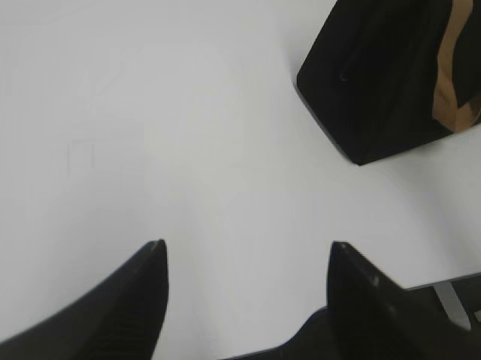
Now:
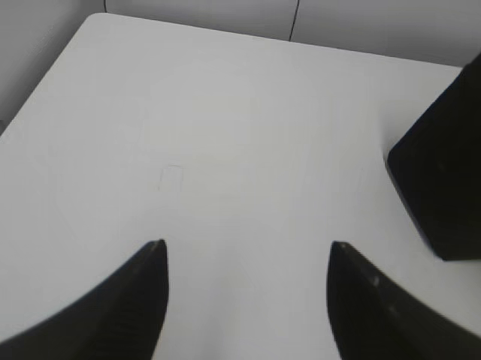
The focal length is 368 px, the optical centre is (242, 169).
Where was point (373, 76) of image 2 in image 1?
[269, 0]
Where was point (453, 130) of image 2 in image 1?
[348, 42]
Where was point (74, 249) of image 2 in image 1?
out of view
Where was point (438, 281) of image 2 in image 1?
[359, 188]
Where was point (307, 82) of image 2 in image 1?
[202, 17]
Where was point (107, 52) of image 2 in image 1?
out of view
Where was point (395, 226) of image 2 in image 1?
[314, 147]
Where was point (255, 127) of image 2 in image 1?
[159, 78]
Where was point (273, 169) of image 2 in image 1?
[188, 119]
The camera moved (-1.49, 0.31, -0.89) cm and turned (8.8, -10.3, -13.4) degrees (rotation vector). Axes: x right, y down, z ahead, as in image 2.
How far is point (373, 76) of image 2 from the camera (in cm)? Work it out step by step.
Match in image 1: (269, 0)
Lens distortion: small
With the camera's turn undone = (269, 0) rotated by (-8.8, 10.3, 13.4) degrees = (365, 77)
Disparity in x = 365 − 373 = -8 px, too small to triangulate
Depth ≈ 58.6 cm
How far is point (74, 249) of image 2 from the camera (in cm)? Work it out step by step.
Match in image 1: out of view, so can't triangulate
Depth ≈ 33.6 cm
